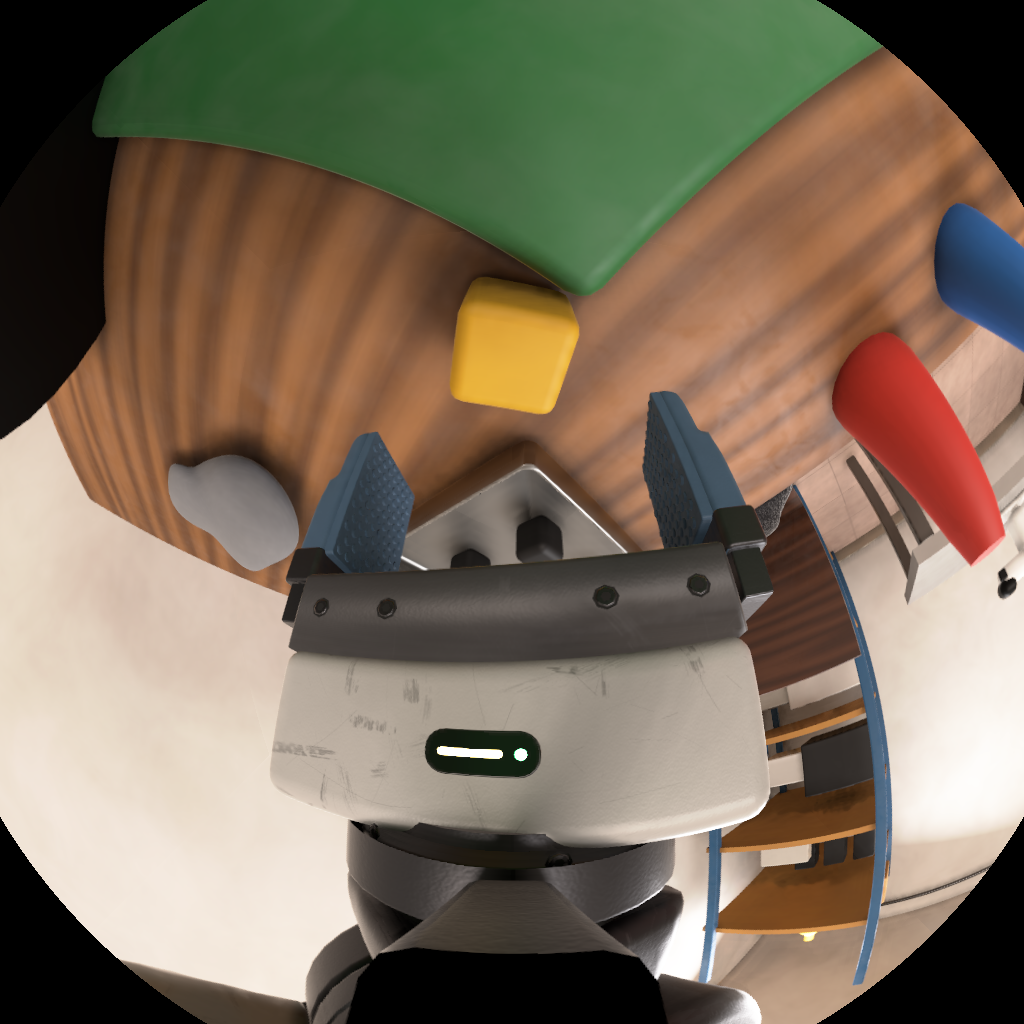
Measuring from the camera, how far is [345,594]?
0.07 meters

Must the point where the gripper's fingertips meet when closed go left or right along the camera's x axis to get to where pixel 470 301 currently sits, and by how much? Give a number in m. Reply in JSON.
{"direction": "left", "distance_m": 0.019}

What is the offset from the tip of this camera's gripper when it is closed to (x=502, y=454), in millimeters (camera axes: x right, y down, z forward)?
(-9, -19, 134)

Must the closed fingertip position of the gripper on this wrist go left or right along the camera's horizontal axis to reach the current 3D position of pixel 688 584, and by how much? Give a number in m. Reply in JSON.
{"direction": "right", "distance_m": 0.031}

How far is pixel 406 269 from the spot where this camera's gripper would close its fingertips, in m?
0.13

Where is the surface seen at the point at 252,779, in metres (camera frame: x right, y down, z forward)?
(-0.631, 0.650, 0.535)

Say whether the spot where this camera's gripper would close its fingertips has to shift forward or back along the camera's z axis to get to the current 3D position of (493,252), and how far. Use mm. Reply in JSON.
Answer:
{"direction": "forward", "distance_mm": 25}

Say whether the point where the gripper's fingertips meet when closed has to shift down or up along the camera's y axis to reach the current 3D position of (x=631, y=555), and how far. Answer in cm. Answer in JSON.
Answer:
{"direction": "down", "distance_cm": 3.2}

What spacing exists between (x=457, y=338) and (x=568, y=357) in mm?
51

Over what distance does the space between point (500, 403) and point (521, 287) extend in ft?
0.20

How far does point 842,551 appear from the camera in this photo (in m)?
1.92

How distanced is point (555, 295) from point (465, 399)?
71 mm

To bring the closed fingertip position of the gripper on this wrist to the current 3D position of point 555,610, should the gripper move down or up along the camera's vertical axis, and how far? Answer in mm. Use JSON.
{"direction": "down", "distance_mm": 41}

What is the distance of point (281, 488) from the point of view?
0.867ft

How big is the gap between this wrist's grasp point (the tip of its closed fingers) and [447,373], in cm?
11.6

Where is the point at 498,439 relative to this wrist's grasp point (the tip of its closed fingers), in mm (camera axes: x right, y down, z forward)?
(-11, -30, 130)

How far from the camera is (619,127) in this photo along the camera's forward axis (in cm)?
8.0

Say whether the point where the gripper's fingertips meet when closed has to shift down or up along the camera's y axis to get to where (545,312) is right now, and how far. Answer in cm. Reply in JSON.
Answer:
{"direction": "up", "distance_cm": 6.3}

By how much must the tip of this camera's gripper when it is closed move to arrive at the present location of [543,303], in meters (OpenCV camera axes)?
(0.013, -0.072, 0.016)

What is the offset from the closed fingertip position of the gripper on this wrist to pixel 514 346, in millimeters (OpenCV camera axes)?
(0, -49, 16)
